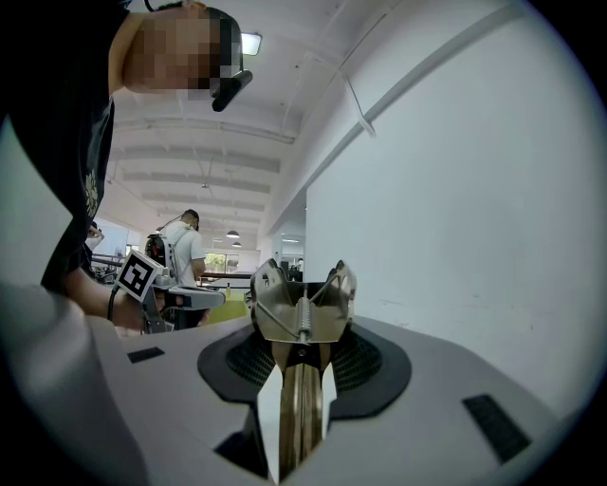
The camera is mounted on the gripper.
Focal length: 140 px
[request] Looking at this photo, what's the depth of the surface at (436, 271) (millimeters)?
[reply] 414 millimeters
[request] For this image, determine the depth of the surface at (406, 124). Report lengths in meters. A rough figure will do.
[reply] 0.51 meters
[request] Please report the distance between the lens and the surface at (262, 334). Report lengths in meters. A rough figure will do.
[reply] 0.07 meters
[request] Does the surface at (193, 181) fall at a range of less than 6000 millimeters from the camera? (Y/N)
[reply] Y
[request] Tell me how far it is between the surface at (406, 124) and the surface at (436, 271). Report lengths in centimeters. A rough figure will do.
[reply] 71 centimeters
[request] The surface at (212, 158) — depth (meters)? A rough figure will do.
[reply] 2.58 meters
